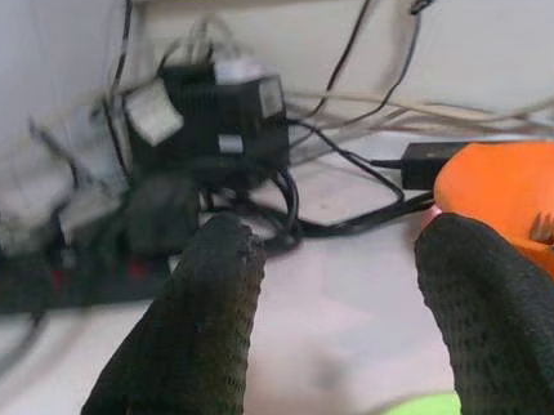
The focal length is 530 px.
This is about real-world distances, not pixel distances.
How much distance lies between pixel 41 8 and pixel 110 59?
0.090m

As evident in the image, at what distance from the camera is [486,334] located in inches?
2.73

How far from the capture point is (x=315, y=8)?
1.807ft

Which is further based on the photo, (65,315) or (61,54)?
(61,54)

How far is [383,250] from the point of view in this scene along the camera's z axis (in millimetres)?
393

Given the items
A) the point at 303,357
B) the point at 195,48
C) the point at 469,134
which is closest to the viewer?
the point at 303,357

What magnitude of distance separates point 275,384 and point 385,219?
199 mm

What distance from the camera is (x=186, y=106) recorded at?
531mm

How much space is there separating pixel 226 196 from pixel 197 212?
0.099m

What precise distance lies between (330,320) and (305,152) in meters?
0.305

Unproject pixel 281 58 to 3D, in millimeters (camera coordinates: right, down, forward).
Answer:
(6, -170, 596)

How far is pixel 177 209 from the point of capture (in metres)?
0.358

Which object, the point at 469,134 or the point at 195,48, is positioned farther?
the point at 195,48

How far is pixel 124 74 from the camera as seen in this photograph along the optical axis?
615 mm

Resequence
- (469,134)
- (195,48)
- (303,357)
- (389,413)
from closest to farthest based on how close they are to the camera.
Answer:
(389,413), (303,357), (469,134), (195,48)

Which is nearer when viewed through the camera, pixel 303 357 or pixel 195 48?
pixel 303 357

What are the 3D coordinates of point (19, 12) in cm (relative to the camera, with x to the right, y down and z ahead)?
(-26.4, -20.1, 54.3)

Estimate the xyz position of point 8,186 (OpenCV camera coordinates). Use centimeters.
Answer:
(-27.6, -2.1, 54.3)

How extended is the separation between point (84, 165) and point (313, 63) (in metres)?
0.287

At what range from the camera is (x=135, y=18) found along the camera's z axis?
659mm

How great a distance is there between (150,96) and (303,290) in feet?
0.910

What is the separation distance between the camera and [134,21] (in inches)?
25.85

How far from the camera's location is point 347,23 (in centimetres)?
53.7
